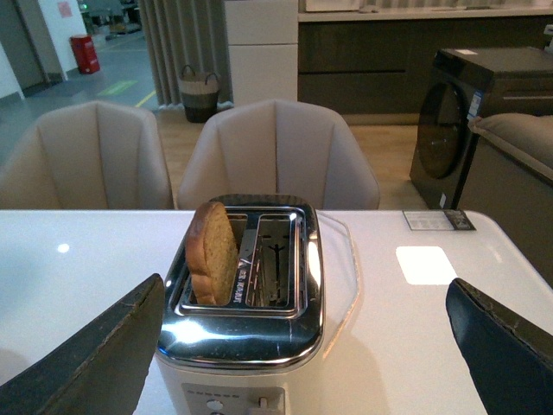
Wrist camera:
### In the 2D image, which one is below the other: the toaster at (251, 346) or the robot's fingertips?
the toaster at (251, 346)

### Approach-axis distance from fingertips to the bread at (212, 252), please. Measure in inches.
approximately 7.3 inches

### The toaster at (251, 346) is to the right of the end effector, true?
nope

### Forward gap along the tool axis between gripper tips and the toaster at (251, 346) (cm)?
approximately 9.9 centimetres

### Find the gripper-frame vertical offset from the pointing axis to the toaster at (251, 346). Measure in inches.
5.9 inches down

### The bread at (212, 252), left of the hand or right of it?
left

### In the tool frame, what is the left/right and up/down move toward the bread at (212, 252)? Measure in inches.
2.7 inches left, then 4.9 inches down

